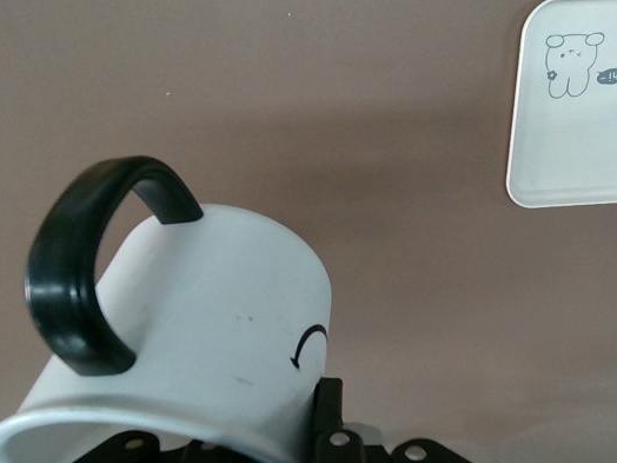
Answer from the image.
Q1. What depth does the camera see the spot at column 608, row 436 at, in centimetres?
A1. 67.8

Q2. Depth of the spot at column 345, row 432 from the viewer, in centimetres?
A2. 11.9

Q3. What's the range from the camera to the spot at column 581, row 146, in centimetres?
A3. 48.3

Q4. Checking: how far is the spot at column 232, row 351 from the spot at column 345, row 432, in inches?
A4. 1.5

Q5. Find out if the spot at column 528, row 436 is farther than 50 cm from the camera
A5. Yep

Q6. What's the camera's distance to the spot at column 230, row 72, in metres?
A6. 0.462

